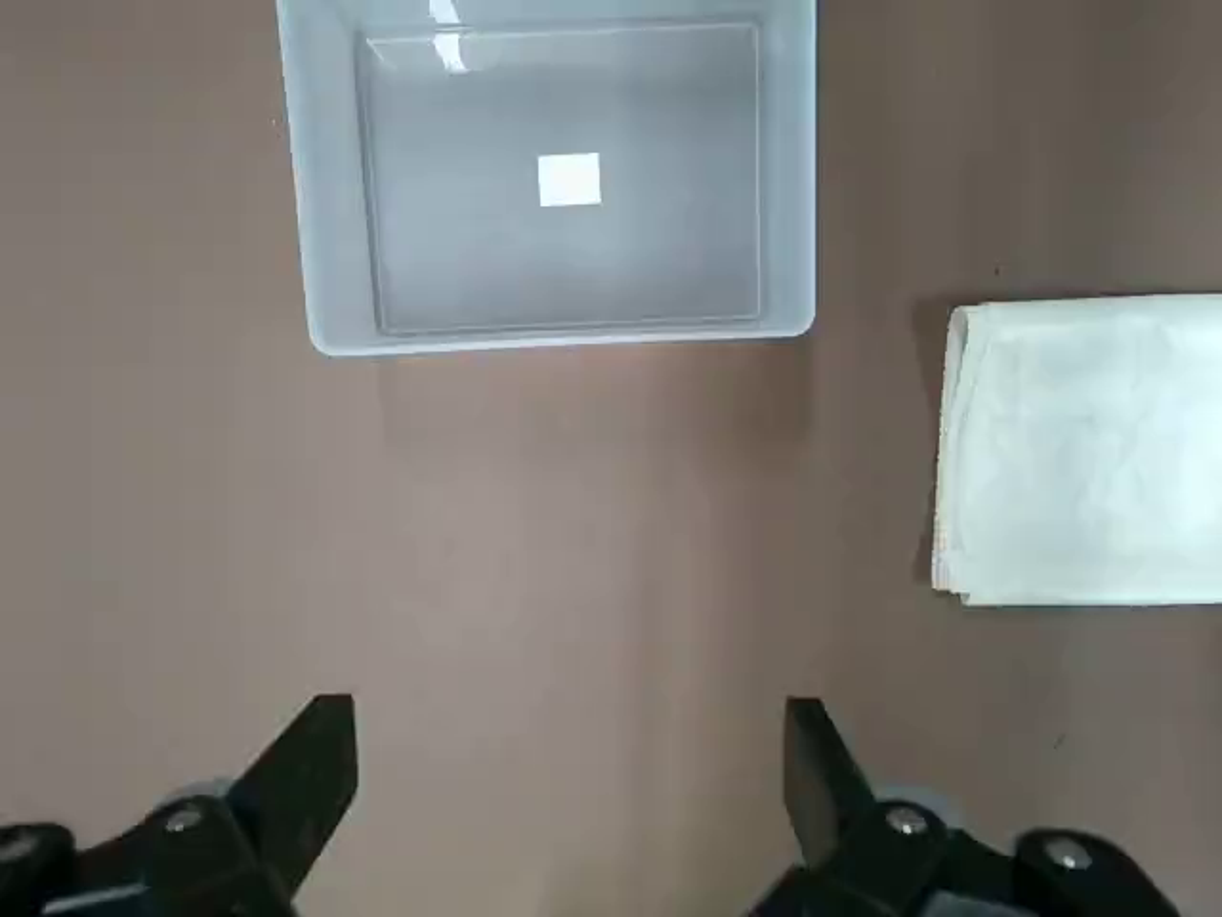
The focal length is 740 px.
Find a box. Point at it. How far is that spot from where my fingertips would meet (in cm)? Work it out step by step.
Where the fingertips would meet: at (575, 709), depth ≈ 15.6 cm
Box: at (552, 339), depth ≈ 47.5 cm
Forward = object depth − fingertip depth = 47.5 − 15.6 = 31.9 cm
Right of the fingertips ≈ -3.1 cm
Down from the fingertips ≈ -13.4 cm
Straight-line distance = √(forward² + right² + down²) = √(31.9² + (-3.1)² + (-13.4)²) = 34.7 cm
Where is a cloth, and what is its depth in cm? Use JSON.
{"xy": [1089, 449], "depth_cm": 56.9}
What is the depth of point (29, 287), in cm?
56.4
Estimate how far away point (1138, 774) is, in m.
0.622
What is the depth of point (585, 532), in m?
0.592
